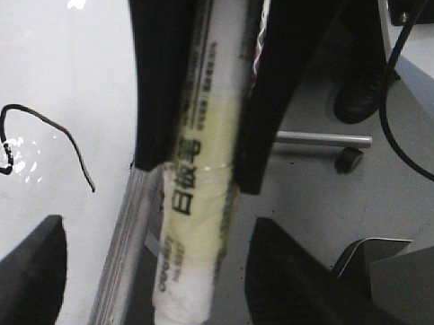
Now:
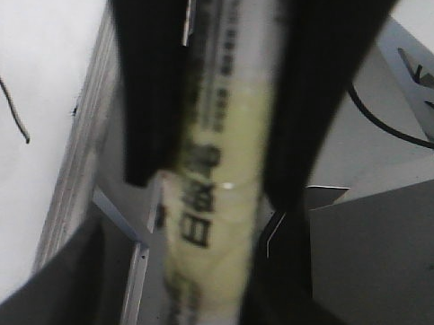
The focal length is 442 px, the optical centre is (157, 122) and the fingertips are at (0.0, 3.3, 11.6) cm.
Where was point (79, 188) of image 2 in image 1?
[134, 231]
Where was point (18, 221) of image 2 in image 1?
[85, 256]
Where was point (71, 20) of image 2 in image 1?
[129, 88]
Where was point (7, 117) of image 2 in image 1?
[78, 170]
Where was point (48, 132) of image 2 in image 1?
[109, 183]
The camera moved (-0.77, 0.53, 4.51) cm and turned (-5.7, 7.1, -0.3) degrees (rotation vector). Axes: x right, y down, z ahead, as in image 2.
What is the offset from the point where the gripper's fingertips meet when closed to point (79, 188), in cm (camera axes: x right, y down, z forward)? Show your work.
Same point in image 1: (134, 231)
Lens distortion: small
With the camera's turn undone = (134, 231) rotated by (5.7, -7.1, 0.3) degrees = (79, 186)
Shift in y = 186 − 188 = -2 px, too small to triangulate
Depth ≈ 22.9 cm
Right of the camera = (x − centre x) × depth ÷ focal length = (79 − 157) × 22.9 ÷ 442 = -4.0 cm
Down from the camera = (y − centre y) × depth ÷ focal length = (188 − 122) × 22.9 ÷ 442 = 3.4 cm
From the fingertips = (right, down, depth) − fingertips = (-4.0, 3.4, 22.9) − (0.0, 3.3, 11.6) = (-4.0, 0.1, 11.3) cm
If I closed now, would that point be between the fingertips? no
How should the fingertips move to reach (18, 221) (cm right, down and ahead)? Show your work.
Same point in image 1: (85, 256)
Lens distortion: small
With the camera's turn undone = (85, 256) rotated by (5.7, -7.1, 0.3) degrees = (29, 212)
Shift in x = 29 − 18 = 11 px
Pixels from centre = 29 − 157 = -128 px
Depth = (focal length × move right − pixels from centre × move ahead) ÷ shift = (442 × (-0.77) − (-128) × 4.51) ÷ 11 = (-340.34 − (-577.28)) ÷ 11 = 236.94 ÷ 11 = 21.5 cm
Right of the camera = (x − centre x) × depth ÷ focal length = (18 − 157) × 21.5 ÷ 442 = -6.8 cm
Down from the camera = (y − centre y) × depth ÷ focal length = (221 − 122) × 21.5 ÷ 442 = 4.8 cm
From the fingertips = (right, down, depth) − fingertips = (-6.8, 4.8, 21.5) − (0.0, 3.3, 11.6) = (-6.8, 1.5, 9.9) cm
If I closed now, would that point be between the fingertips? no
